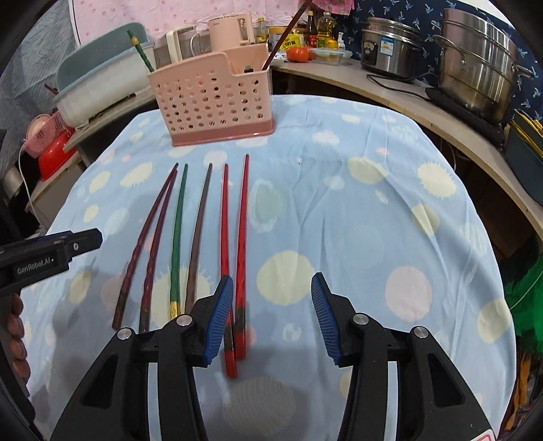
- The point at (427, 224) is it farther from camera than the point at (200, 329)?
- Yes.
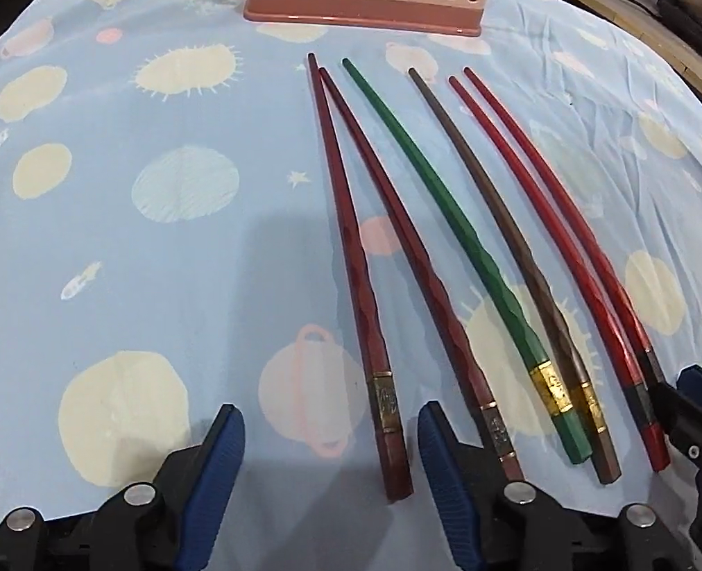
- The point at (250, 539) is it farther from camera than the point at (23, 52)?
- No.
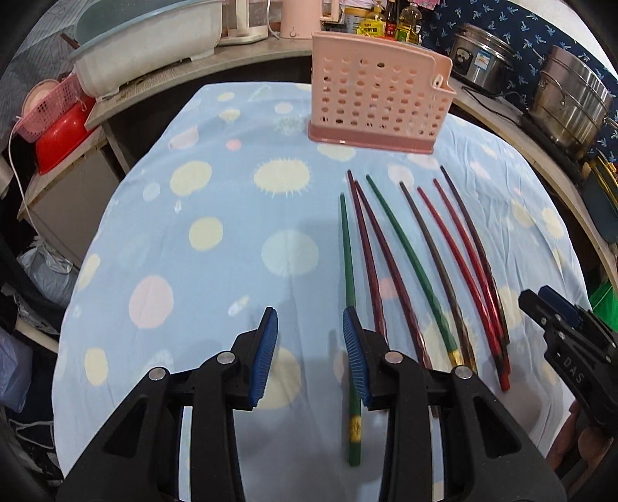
- The point at (461, 184) is it farther from camera than the point at (474, 278)?
- Yes.
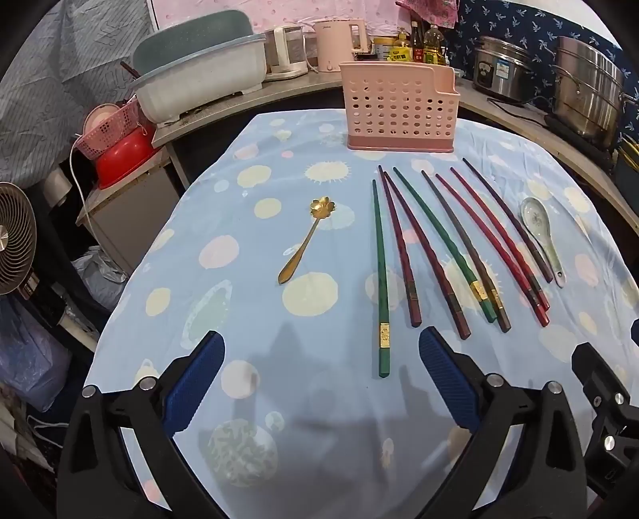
- The point at (137, 420) is it farther from camera than the point at (205, 273)?
- No.
